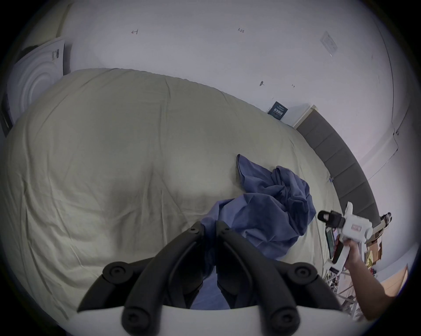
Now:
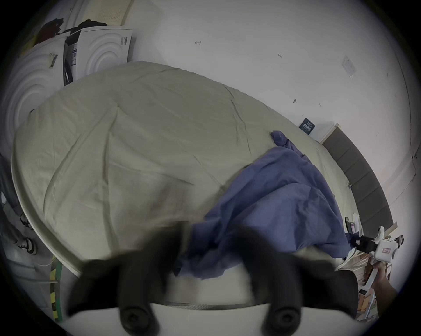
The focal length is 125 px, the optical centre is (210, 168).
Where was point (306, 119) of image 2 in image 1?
[276, 103]
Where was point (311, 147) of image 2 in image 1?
[284, 143]
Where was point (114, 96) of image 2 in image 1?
out of view
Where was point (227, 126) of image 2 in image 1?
[127, 179]
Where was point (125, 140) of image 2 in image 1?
out of view
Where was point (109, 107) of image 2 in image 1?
out of view
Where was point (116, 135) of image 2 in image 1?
out of view
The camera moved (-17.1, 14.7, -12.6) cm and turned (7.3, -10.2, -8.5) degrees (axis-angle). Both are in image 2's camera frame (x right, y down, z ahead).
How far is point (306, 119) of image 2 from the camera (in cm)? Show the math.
Same point in image 1: (276, 103)
Lens distortion: too large to triangulate
Depth: about 97.2 cm
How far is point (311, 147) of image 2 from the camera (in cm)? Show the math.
Same point in image 1: (284, 143)
Lens distortion: too large to triangulate
Depth: about 66.4 cm
